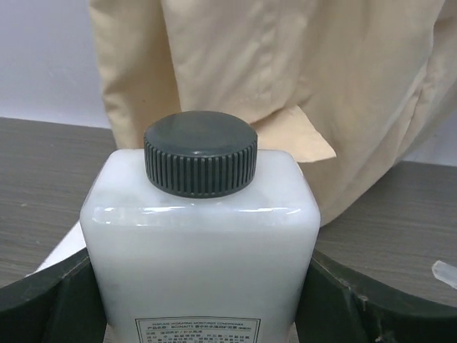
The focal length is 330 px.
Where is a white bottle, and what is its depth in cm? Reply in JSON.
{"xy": [201, 242], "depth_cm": 9.2}
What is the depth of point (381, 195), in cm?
42.9
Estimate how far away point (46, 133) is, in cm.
55.0
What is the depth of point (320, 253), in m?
0.118
